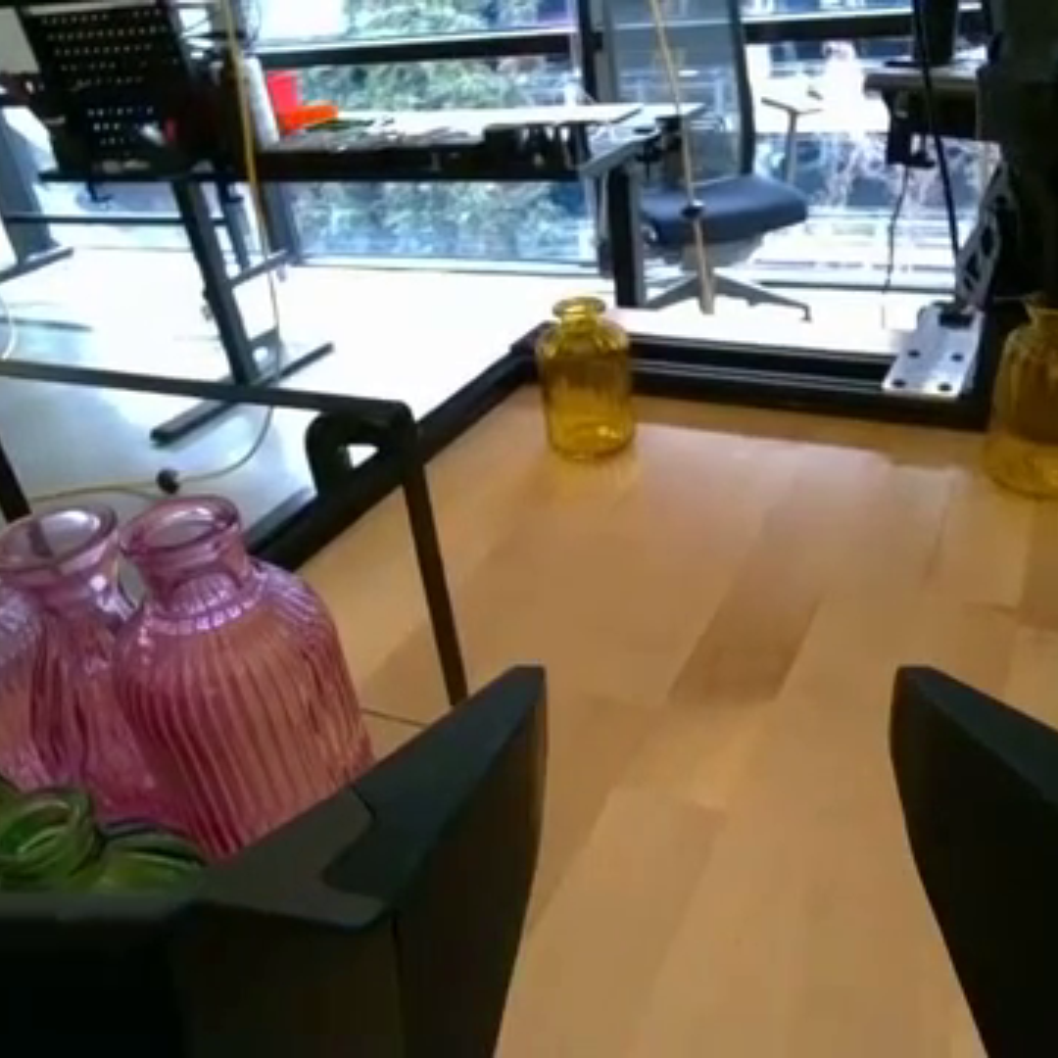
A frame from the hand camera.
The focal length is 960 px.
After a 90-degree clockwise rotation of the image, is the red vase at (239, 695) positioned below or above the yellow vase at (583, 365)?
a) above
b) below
a
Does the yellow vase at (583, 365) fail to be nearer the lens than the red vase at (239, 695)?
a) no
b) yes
b
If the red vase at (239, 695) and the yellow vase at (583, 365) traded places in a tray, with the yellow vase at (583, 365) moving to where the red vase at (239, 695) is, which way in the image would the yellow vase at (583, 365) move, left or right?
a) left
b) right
a
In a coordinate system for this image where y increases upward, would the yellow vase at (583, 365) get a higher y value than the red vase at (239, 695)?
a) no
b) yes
b
